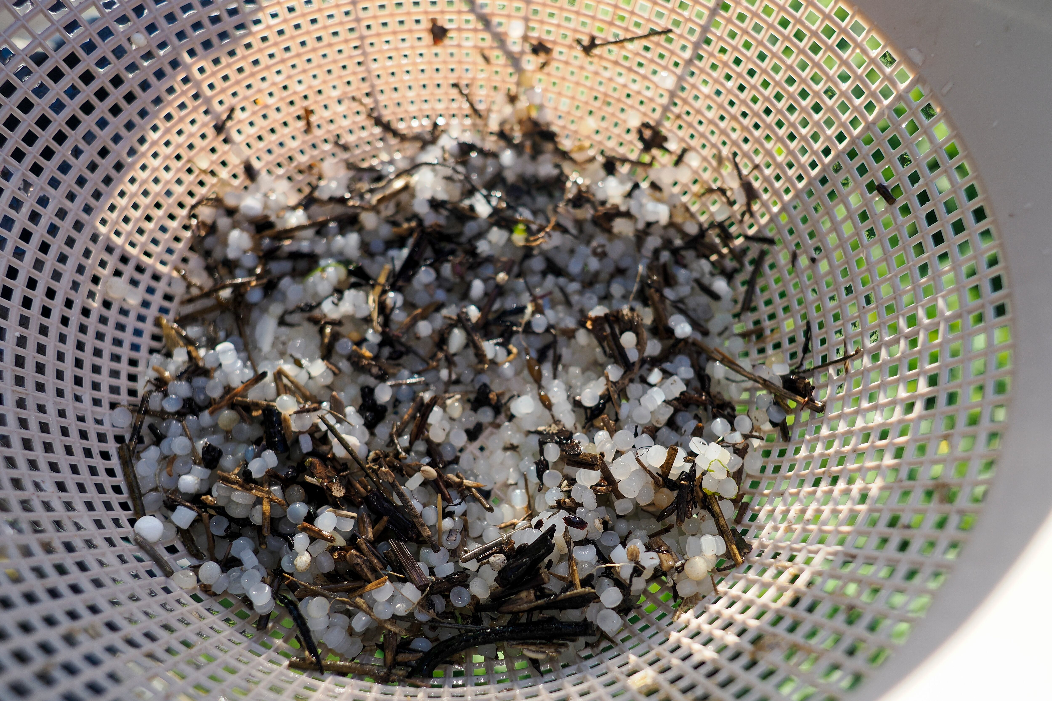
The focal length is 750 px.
Does the pile of plastic pellet measure less than 160 mm from side to side?
A. No B. Yes
-> B. Yes
